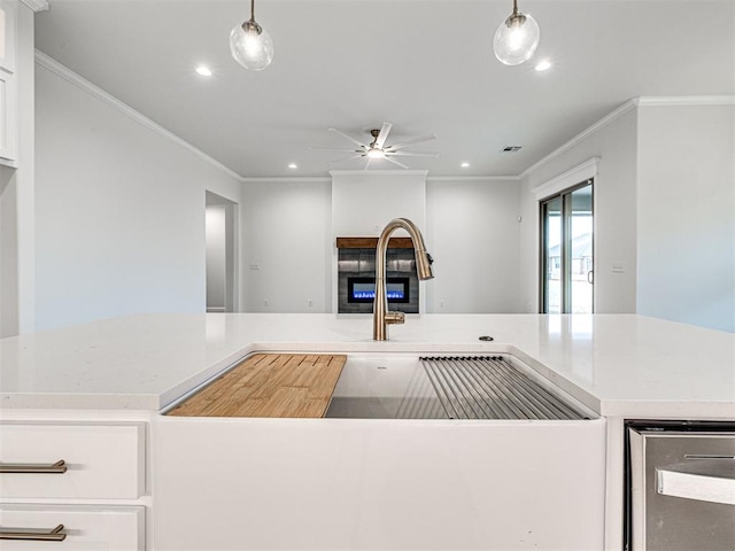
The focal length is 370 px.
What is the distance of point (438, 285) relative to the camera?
6281mm

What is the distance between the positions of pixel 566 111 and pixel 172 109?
3.85 metres

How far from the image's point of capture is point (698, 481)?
1.83ft

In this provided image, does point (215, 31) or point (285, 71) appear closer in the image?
point (215, 31)

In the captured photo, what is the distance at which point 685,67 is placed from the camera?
2789 mm

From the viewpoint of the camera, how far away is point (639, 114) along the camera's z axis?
3330 mm

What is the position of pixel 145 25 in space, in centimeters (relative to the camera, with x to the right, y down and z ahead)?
(-140, -157, 230)

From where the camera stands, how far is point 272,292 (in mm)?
6465

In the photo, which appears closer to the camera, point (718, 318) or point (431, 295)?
point (718, 318)

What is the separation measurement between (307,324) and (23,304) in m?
1.78

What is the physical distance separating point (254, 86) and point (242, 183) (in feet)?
11.8

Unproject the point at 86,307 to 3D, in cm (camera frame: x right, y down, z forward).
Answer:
(-232, 26, 303)

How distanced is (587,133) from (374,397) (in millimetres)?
4337

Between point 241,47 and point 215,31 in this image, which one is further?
point 215,31

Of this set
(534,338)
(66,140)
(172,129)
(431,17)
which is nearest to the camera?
(534,338)

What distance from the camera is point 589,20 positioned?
7.39ft

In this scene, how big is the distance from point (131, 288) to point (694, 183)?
534 cm

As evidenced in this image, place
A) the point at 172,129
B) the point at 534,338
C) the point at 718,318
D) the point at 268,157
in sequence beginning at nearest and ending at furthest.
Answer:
the point at 534,338 → the point at 718,318 → the point at 172,129 → the point at 268,157

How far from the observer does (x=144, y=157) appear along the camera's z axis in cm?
380

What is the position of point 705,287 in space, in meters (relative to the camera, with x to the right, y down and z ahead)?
(3.08, 0.11, 3.33)

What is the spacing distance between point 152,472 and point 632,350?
112 centimetres

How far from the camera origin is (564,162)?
4715 mm

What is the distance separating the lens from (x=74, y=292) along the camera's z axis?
2.91 metres
